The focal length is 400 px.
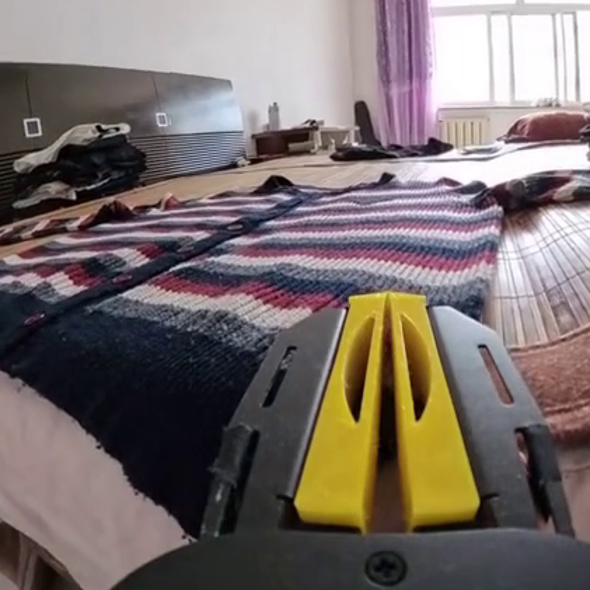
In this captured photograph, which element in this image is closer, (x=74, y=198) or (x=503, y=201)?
(x=503, y=201)

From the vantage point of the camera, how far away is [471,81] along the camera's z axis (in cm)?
336.7

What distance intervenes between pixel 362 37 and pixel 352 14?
29.3 cm

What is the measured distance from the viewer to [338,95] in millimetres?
3570

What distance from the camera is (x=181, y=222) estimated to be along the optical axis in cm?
53.8

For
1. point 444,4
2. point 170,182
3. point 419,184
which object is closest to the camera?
point 419,184

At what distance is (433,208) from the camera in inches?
17.07

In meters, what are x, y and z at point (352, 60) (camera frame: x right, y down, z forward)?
(0.513, -2.470, 3.728)

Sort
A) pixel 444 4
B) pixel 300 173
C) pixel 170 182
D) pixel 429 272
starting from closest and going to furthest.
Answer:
pixel 429 272 → pixel 300 173 → pixel 170 182 → pixel 444 4

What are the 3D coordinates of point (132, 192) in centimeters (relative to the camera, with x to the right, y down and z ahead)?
(-50.1, -29.2, 114.8)

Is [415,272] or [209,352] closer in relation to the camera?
[209,352]

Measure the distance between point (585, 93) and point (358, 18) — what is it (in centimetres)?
250.6

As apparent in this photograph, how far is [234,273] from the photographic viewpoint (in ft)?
0.988

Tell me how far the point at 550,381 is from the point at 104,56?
207.3 centimetres

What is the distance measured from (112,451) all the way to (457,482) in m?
0.156

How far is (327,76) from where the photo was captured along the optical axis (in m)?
3.328

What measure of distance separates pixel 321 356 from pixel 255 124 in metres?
2.788

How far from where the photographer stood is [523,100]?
3178 mm

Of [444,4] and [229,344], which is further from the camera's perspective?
[444,4]

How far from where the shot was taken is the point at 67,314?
27.3cm

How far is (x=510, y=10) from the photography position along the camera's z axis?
2.883m

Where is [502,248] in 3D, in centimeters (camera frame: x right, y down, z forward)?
(17.1, -3.7, 29.7)

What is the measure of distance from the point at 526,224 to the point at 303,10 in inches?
134.33
